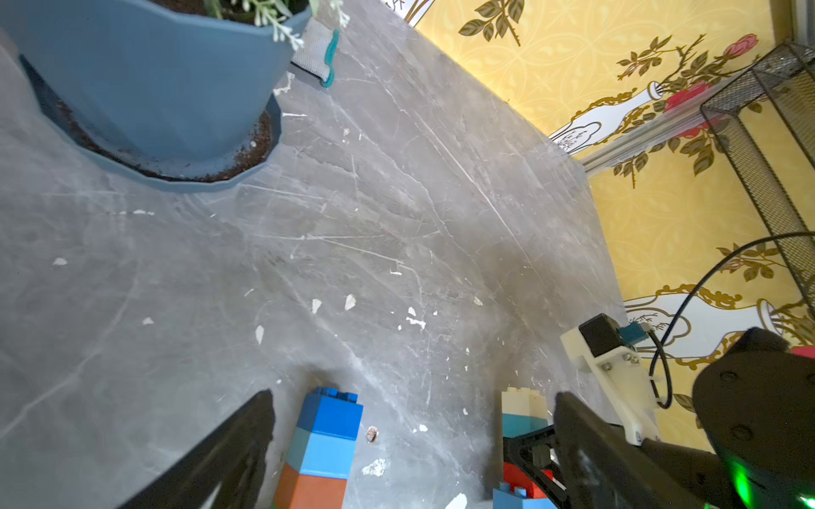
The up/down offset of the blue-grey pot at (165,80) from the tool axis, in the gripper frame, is 9cm up.
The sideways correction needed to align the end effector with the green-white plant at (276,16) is 6cm left.
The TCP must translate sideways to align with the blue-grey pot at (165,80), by 11cm left.
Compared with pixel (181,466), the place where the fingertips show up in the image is higher.
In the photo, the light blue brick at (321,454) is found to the left of the gripper.
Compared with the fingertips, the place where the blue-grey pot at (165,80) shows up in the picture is higher.
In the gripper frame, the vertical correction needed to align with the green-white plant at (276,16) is 12cm up.
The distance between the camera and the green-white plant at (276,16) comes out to 13cm.
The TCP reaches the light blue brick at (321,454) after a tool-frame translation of 5cm left, 9cm down and 4cm forward.
